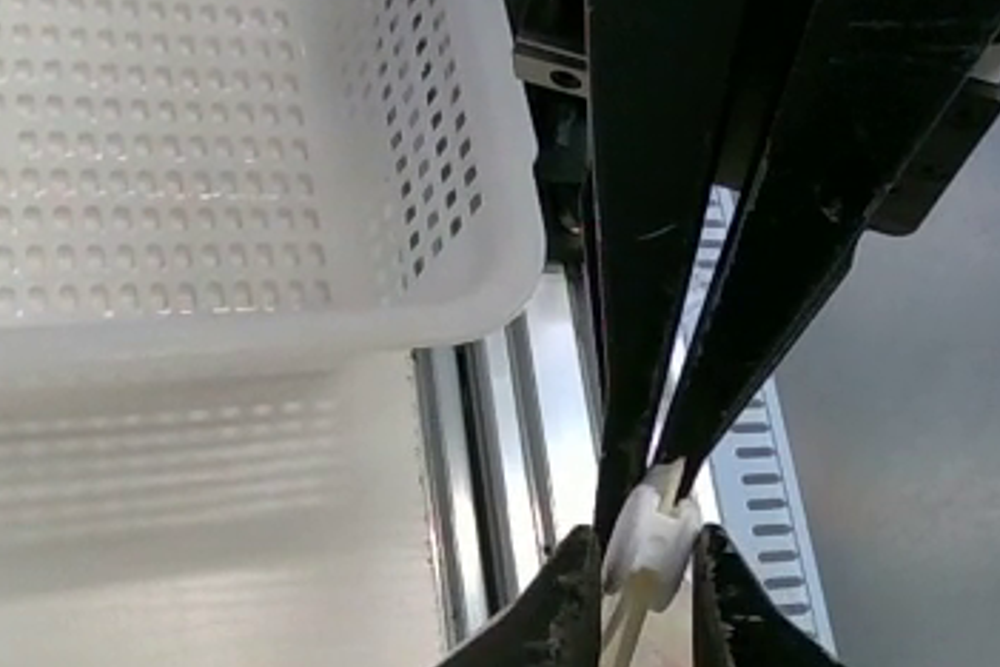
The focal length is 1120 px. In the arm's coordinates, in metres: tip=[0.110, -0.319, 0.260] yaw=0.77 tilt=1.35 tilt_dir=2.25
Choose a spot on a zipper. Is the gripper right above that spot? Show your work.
Zipper: at (653, 540)
Going straight down, the gripper lands at: (624, 567)
Error right in the image ≈ 0.005 m
Error up in the image ≈ 0.005 m
Image right, in the arm's axes = (cos(yaw), sin(yaw)) = (cos(0.77), sin(0.77)) = (0.718, 0.696)
Image up, in the arm's axes = (-sin(yaw), cos(yaw)) = (-0.696, 0.718)
Move = error right × image right + error up × image up = 0.005 × (0.718, 0.696) + 0.005 × (-0.696, 0.718) = (0.000, 0.007) m
Target = tip + move = (0.110, -0.319) + (0.000, 0.007) = (0.110, -0.312) m
Distance to move = √(0.000² + 0.007²) = 0.007 m
Lined up (within 0.02 m)? 0.007 < 0.02, so yes
